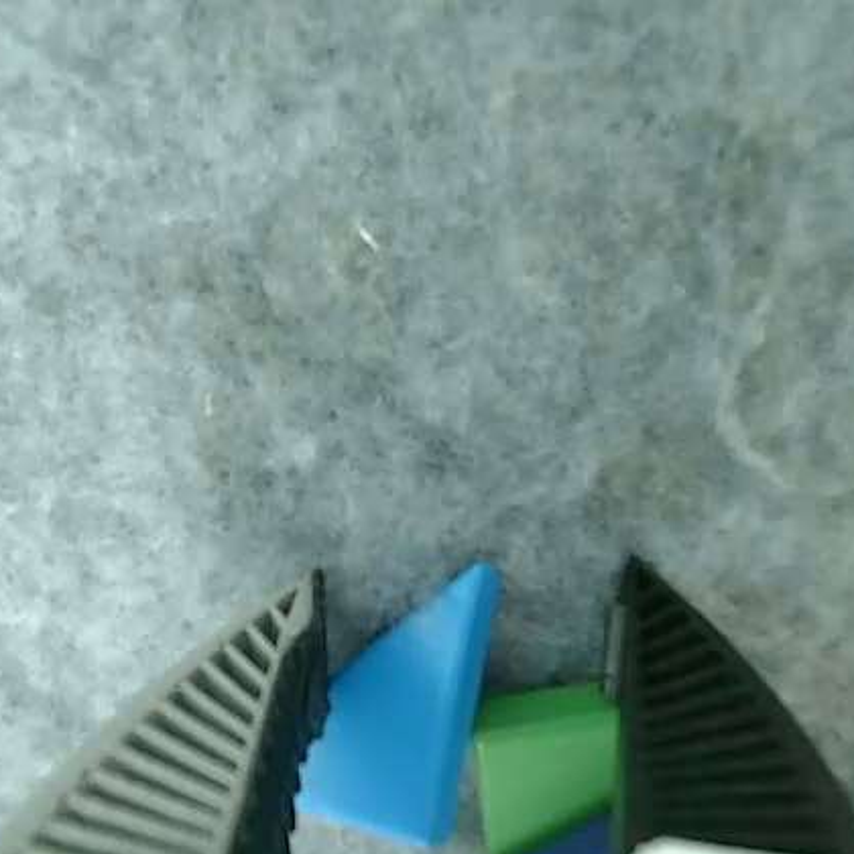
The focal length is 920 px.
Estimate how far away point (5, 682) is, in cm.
11.9
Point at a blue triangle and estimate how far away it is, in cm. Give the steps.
Pixel: (381, 773)
Edges: (334, 681), (474, 708)
Size in the image = √((474 − 334)² + (708 − 681)²) = 143 px
Real size ≈ 1.8 cm
Depth = focal length × real size ÷ size in the image = 920 × 1.8 ÷ 143 = 11.6 cm
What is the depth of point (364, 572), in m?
0.115
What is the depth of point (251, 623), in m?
0.106
